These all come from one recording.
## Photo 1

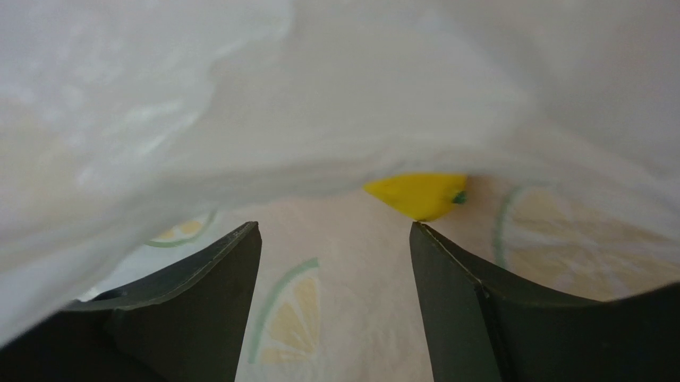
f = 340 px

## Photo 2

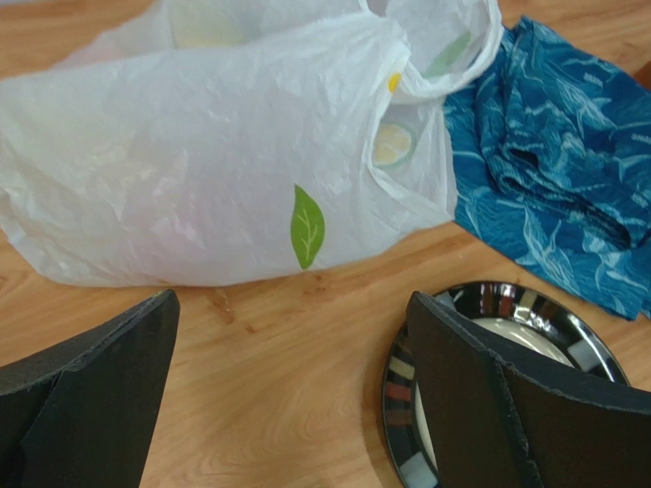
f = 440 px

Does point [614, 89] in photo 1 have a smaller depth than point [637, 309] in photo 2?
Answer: yes
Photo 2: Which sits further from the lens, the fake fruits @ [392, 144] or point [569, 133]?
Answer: point [569, 133]
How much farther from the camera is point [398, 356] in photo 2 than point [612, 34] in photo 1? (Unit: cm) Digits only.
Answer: 26.1
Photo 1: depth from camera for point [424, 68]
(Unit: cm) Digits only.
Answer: 16.9
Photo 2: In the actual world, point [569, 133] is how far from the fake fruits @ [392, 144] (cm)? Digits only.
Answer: 25.3
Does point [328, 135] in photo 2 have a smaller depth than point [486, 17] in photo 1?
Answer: no
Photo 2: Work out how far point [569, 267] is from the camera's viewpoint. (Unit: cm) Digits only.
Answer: 44.5
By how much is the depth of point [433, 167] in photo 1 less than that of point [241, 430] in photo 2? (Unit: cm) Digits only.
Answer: 17.3
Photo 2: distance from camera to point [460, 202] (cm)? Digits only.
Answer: 45.9
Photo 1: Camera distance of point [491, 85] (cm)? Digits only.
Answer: 14.2
